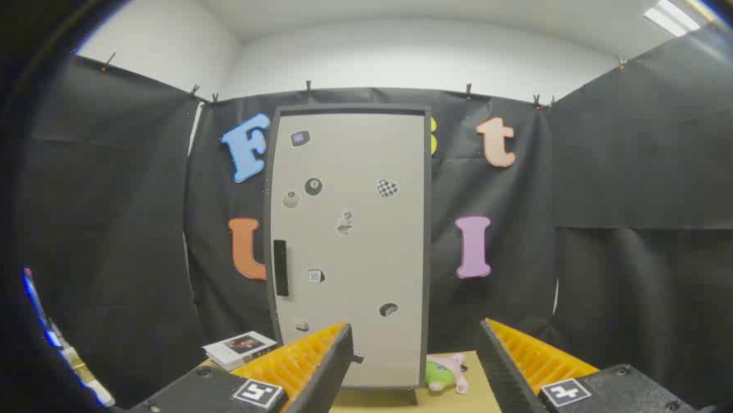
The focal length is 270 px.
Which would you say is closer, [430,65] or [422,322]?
[422,322]

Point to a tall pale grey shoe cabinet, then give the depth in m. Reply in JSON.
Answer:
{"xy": [351, 243], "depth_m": 0.671}

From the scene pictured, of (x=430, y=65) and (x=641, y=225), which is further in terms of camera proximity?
(x=430, y=65)

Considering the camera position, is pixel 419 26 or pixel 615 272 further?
pixel 419 26

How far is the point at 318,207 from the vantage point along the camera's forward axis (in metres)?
0.683

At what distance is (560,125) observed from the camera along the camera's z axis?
1.135m

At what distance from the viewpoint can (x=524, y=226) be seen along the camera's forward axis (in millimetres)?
1200

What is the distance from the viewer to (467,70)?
1.399 meters

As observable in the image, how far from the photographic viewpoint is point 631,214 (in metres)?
0.698

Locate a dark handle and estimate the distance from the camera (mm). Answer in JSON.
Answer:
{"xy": [281, 268], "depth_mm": 668}

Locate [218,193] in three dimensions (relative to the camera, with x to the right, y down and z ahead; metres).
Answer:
(-0.815, -0.096, 1.327)

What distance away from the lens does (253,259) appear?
4.157 feet

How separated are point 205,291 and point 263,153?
91.1cm

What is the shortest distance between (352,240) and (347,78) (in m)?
1.282

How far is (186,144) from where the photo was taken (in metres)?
1.291

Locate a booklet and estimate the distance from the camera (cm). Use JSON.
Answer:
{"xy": [239, 348], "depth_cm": 83.2}

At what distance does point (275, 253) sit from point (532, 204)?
1226 mm

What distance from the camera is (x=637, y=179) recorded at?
66.3cm

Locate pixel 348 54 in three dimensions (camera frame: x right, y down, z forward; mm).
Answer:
(-160, -1140, 1506)

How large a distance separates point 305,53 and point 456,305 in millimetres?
2003
